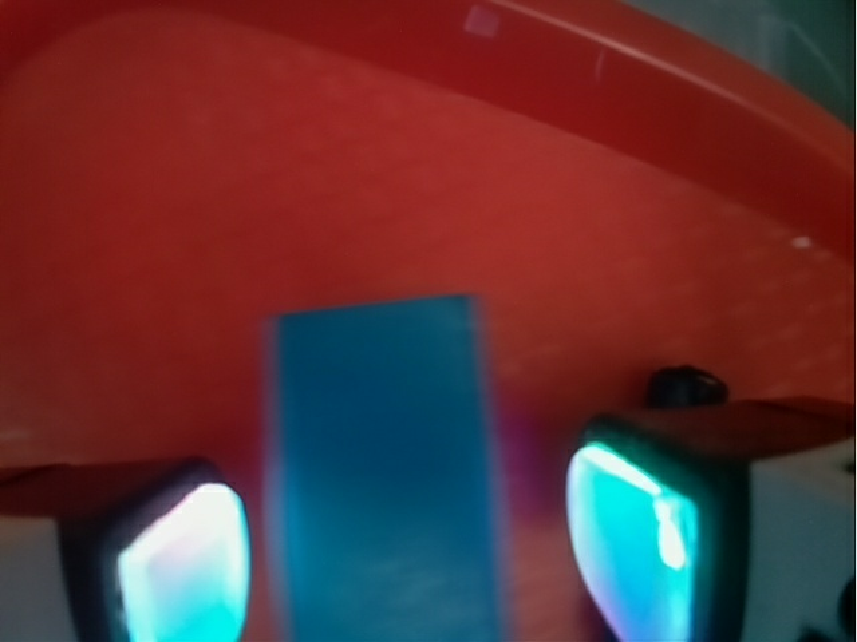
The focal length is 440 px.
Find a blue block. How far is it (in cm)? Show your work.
Pixel: (388, 527)
Endpoints: (280, 480), (492, 467)
Size in the image = sqrt((492 - 280)^2 + (480 - 467)^2) = 212 px
True size ≈ 2.8 cm
Depth = focal length * true size / size in the image = 440 * 2.8 / 212 = 5.8 cm
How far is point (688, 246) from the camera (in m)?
0.080
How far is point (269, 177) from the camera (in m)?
0.079
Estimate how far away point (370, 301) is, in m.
0.076
